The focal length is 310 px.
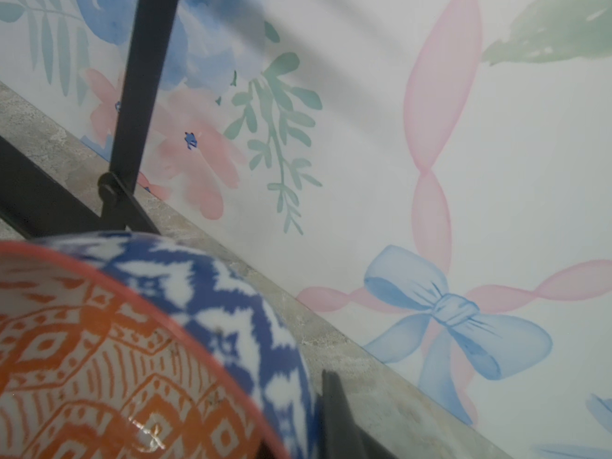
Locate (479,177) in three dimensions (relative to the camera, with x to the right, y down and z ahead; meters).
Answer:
(0.110, -0.032, 0.196)

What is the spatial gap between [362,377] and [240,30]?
25.5 centimetres

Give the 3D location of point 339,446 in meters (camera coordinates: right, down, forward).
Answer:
(0.007, 0.042, 0.067)

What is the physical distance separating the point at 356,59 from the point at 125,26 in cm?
17.0

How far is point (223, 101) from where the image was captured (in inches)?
8.80

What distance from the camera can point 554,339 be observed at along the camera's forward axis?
22.9cm

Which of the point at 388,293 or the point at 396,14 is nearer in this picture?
the point at 396,14

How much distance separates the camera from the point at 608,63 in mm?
154

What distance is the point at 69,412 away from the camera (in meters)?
0.115

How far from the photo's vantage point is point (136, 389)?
0.403ft

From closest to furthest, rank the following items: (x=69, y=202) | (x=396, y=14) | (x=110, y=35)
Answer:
(x=69, y=202) < (x=396, y=14) < (x=110, y=35)

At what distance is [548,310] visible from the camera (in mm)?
221

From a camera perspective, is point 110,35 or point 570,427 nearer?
point 110,35

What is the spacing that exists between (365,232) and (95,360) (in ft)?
0.575

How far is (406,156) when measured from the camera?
0.203 m

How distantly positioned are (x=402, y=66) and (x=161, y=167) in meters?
0.202

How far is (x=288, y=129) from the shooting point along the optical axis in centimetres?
21.9

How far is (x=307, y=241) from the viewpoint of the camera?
0.833 ft

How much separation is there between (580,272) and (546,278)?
0.019m

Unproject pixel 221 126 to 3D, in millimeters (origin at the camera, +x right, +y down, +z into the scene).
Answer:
(-64, -74, 233)

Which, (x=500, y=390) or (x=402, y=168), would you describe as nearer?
(x=402, y=168)

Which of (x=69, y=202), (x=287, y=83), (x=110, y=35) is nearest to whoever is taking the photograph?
(x=69, y=202)

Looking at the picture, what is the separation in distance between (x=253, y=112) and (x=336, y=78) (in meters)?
0.064
